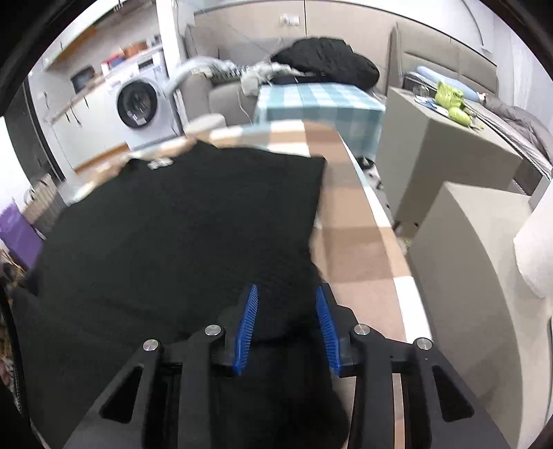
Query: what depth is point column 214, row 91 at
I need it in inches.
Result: 55.1 in.
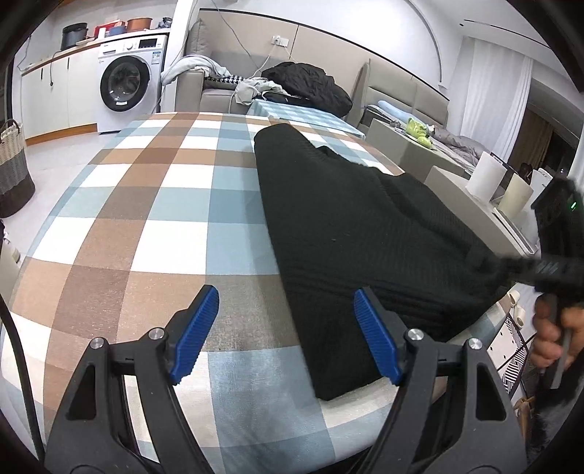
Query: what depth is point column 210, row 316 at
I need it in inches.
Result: 4.2 in.
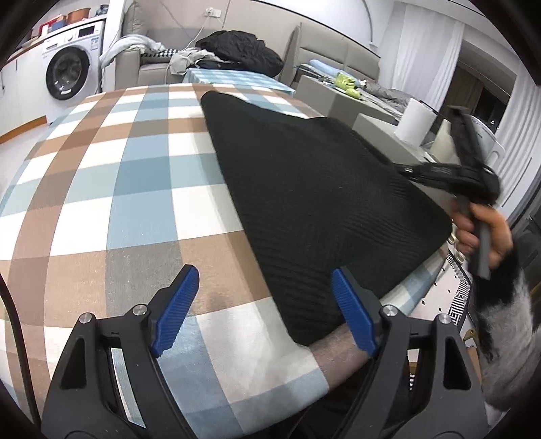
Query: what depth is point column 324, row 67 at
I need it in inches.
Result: 90.3 in.
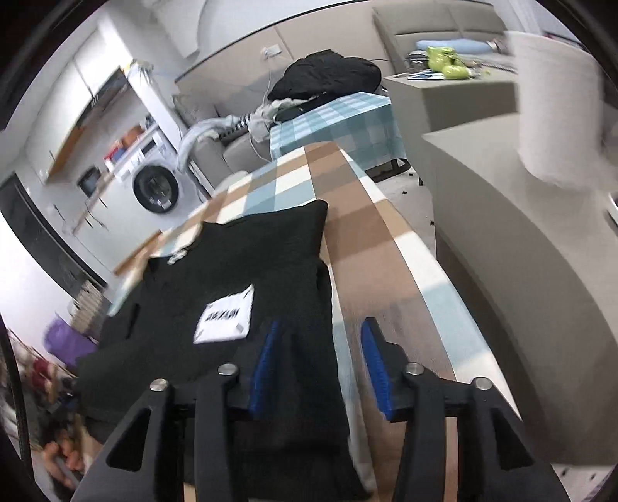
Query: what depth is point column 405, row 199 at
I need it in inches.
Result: 39.5 in.
